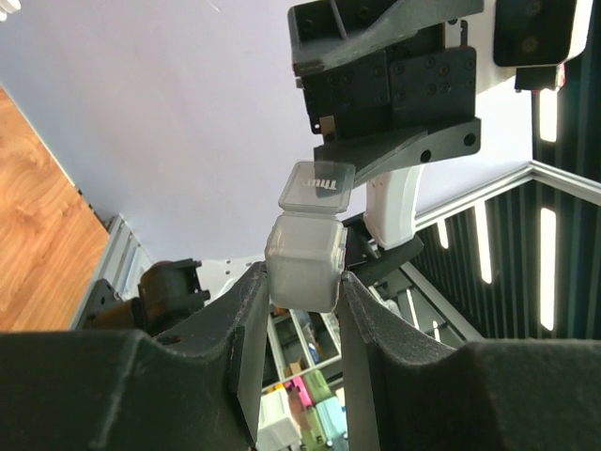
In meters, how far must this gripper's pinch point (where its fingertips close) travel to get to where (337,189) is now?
0.04

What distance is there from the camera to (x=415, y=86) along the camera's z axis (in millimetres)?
209

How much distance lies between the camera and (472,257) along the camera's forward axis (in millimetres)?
3847

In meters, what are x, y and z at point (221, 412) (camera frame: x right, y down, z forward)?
(-0.015, 0.031, 0.062)

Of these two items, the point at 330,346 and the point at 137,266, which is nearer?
the point at 137,266

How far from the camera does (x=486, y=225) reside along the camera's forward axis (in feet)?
11.23

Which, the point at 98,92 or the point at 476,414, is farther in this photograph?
the point at 98,92

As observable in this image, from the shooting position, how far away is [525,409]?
0.03 meters

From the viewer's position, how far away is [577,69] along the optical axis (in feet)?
6.84

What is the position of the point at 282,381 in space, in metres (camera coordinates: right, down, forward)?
(-0.272, 1.724, 4.122)

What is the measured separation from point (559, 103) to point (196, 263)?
2.63 metres

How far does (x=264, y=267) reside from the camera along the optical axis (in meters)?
0.14

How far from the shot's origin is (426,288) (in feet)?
15.01

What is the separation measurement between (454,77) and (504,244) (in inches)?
139.42

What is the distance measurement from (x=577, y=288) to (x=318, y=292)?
10.783ft

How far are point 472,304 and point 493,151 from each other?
371.3cm

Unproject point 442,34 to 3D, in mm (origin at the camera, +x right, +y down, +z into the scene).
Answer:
(75, -107, 200)

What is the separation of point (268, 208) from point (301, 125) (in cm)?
18.9

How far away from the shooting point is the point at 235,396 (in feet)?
0.22

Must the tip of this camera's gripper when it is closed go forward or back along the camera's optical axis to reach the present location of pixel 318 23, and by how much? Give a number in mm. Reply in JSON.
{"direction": "forward", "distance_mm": 30}

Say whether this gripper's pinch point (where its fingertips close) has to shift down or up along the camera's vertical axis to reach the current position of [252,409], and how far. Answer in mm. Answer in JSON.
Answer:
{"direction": "down", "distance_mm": 24}

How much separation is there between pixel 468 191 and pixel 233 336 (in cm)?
96.5

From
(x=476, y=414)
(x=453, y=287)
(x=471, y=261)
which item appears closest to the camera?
(x=476, y=414)

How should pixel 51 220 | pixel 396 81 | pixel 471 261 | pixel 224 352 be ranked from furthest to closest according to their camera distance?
pixel 471 261, pixel 51 220, pixel 396 81, pixel 224 352

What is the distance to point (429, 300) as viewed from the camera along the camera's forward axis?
448.5 cm

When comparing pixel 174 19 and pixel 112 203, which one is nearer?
pixel 174 19

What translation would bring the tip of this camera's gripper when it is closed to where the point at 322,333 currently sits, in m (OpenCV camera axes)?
(0.208, 1.307, 4.522)
